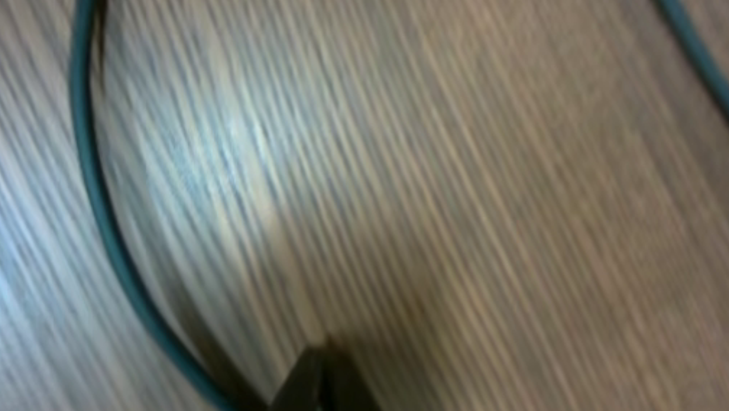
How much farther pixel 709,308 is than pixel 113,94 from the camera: 23 millimetres.
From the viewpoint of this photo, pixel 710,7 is 127 millimetres away.
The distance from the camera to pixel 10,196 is 93 millimetres.
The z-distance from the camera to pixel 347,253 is 105 millimetres.
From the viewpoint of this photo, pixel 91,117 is 96 millimetres away.
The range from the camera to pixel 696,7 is 126 millimetres.
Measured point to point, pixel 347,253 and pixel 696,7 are 111 millimetres apart.
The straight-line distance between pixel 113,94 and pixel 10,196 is 30 millimetres.
